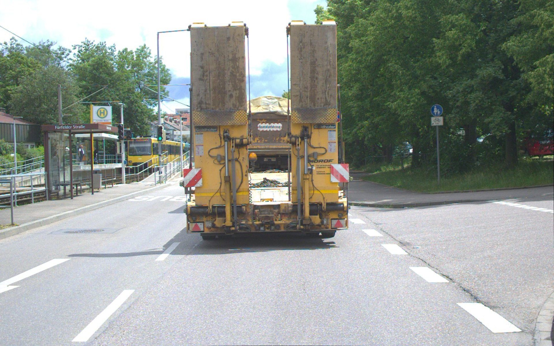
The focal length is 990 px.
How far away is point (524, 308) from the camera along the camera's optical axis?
936cm

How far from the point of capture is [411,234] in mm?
17619

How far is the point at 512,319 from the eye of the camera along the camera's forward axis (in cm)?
888

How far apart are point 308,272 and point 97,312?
11.9 ft

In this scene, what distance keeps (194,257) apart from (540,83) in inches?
693

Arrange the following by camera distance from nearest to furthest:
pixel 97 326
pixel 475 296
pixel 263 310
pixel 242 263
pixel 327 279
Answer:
pixel 97 326
pixel 263 310
pixel 475 296
pixel 327 279
pixel 242 263

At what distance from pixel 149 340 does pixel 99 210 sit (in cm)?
1886

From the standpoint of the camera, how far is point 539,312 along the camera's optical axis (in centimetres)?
920

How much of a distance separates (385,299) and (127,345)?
3345 millimetres

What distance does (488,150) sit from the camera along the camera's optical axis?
41.7 m

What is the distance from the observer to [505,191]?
94.0 ft

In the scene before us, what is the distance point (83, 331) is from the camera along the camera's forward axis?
8.50 meters

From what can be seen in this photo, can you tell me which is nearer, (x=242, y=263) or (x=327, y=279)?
(x=327, y=279)

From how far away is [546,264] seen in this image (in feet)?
40.3

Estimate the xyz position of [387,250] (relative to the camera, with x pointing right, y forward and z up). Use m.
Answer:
(1.70, 14.92, -1.22)

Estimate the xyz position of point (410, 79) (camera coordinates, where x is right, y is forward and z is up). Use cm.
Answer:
(475, 3478, 315)

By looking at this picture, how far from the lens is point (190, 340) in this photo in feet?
26.7

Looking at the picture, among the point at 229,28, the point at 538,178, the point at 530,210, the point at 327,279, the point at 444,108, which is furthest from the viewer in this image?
the point at 444,108

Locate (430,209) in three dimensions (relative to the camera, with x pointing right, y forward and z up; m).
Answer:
(3.86, 24.57, -0.99)

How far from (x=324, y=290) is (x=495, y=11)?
2655 cm

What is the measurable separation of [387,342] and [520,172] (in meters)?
27.4

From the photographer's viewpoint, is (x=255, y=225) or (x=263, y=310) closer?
(x=263, y=310)

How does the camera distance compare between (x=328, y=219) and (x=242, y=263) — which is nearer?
(x=242, y=263)
